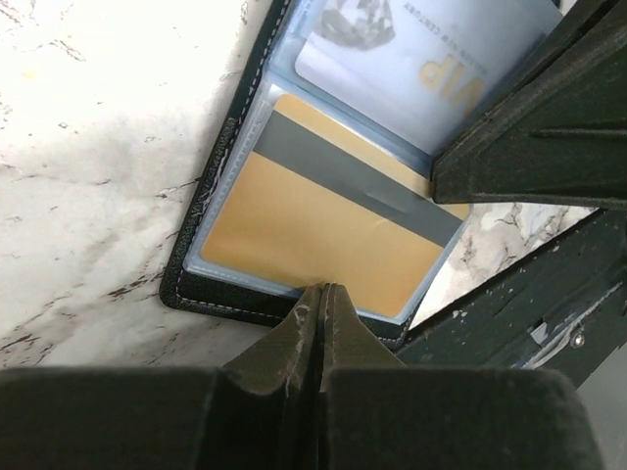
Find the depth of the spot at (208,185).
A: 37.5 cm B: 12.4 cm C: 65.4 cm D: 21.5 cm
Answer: B
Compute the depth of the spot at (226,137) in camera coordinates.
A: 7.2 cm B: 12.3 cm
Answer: B
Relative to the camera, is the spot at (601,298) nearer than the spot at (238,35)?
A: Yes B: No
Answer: B
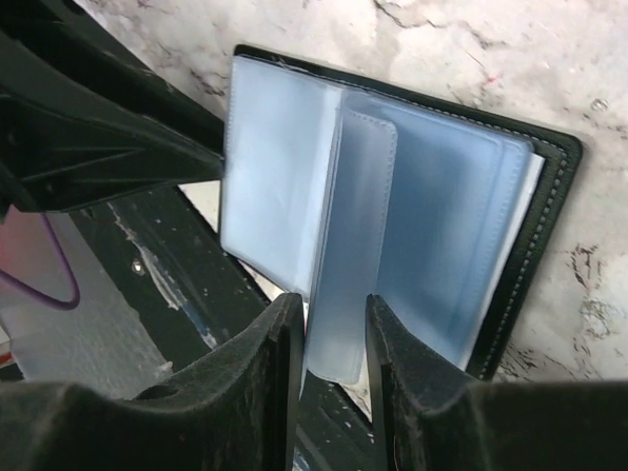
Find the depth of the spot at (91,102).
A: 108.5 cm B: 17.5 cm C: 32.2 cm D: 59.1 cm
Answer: B
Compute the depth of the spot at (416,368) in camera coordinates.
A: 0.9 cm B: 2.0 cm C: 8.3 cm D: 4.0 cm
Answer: C
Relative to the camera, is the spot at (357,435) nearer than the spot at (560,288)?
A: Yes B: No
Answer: B
